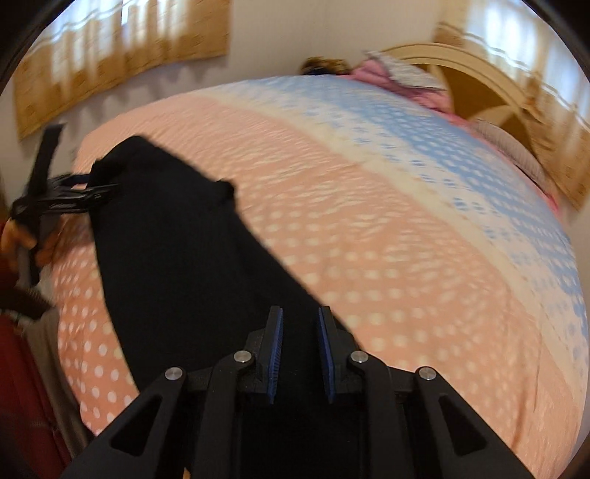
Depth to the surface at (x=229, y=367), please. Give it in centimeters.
Maybe 7 cm.

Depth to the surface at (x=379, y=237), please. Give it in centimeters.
Maybe 22 cm.

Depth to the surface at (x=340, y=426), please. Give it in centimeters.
Maybe 10 cm.

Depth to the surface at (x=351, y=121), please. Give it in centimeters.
Maybe 43 cm.

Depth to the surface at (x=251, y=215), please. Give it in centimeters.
Maybe 21 cm.

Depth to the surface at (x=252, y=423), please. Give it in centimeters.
Maybe 9 cm.

